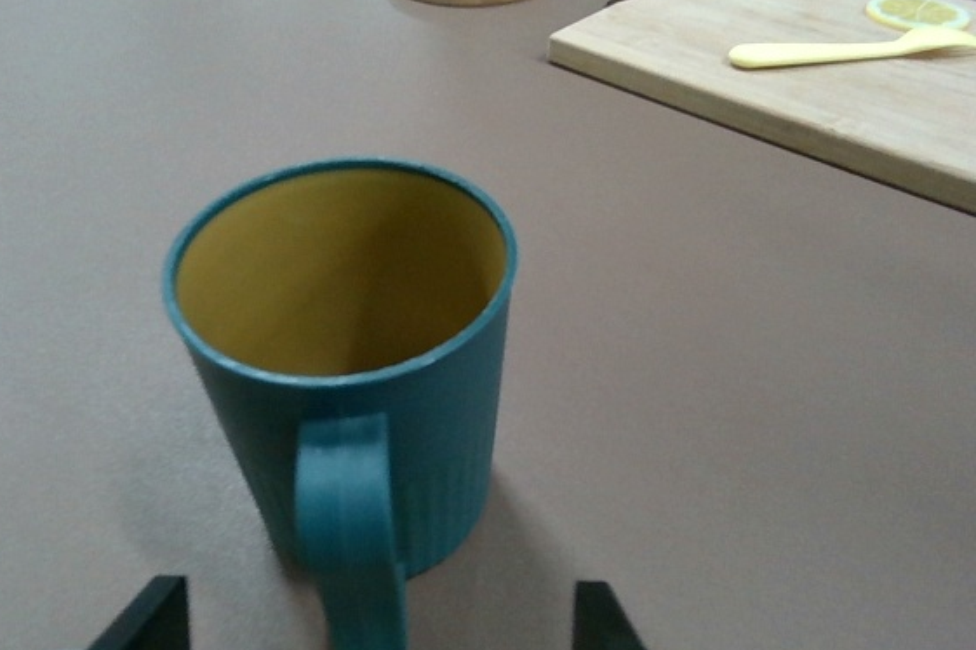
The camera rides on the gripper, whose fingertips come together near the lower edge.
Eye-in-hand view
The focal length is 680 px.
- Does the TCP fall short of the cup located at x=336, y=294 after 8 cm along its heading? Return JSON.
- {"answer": false}
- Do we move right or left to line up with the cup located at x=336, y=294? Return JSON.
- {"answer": "left"}
